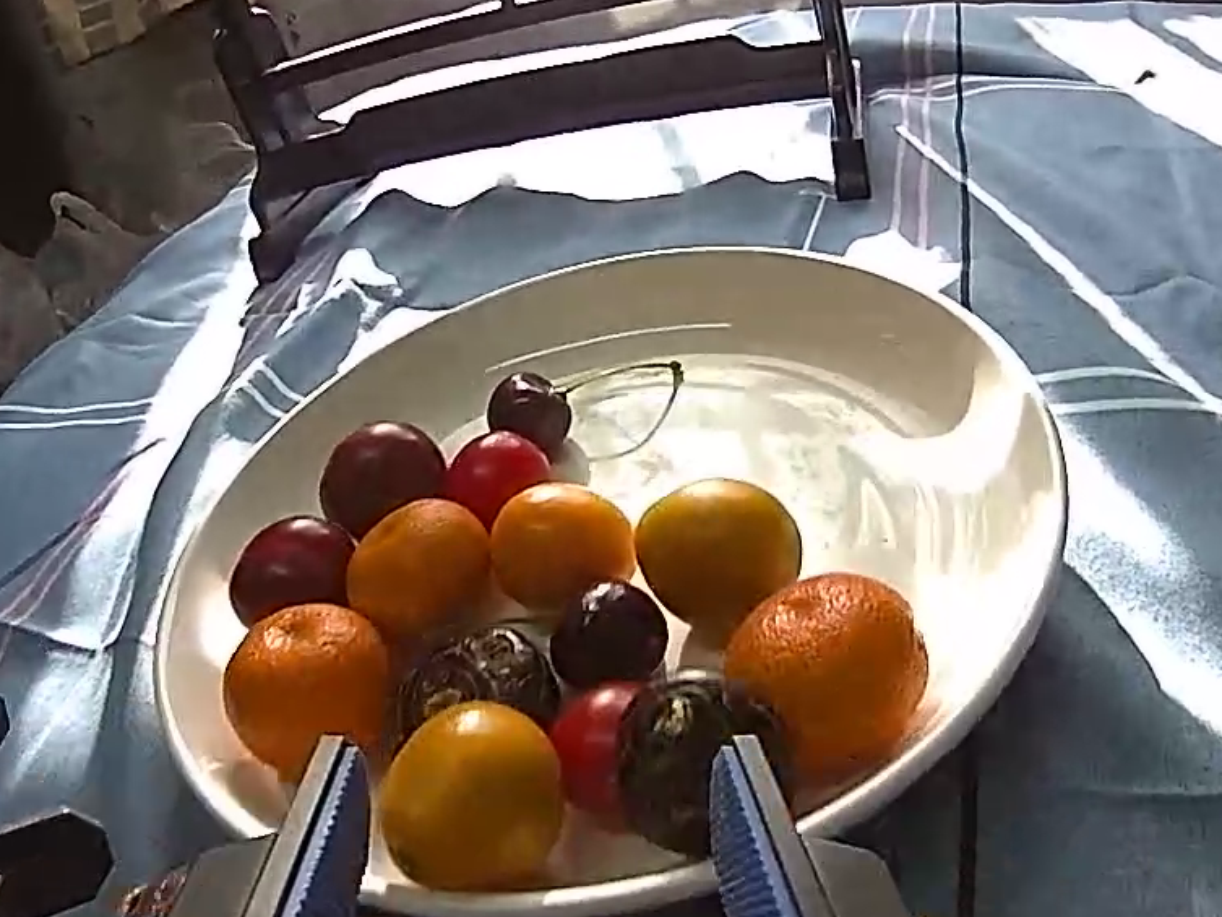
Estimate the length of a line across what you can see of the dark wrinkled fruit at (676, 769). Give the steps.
True span ~ 3.4 cm
Opposite edges: (628, 820), (750, 695)
Apparent span = sqrt((750 - 628)**2 + (820 - 695)**2) = 175 px
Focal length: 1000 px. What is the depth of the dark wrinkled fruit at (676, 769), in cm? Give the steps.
Distance = focal length * true span / apparent span = 1000 * 3.4 / 175 = 19.4 cm
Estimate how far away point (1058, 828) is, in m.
0.185
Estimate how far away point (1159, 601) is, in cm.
21.9
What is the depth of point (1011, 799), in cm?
19.5
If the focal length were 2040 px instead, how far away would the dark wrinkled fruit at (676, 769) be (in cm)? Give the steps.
Distance = focal length * true span / apparent span = 2040 * 3.4 / 175 = 39.6 cm
